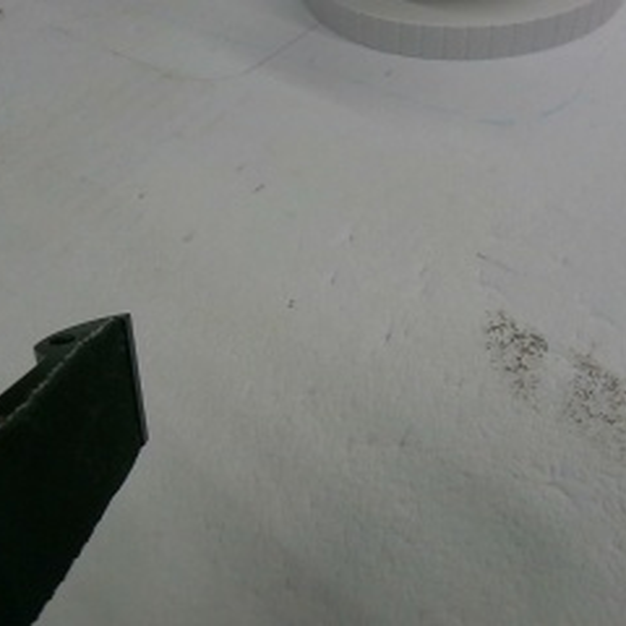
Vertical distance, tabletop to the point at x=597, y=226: 0 millimetres
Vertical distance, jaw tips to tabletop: 44 millimetres
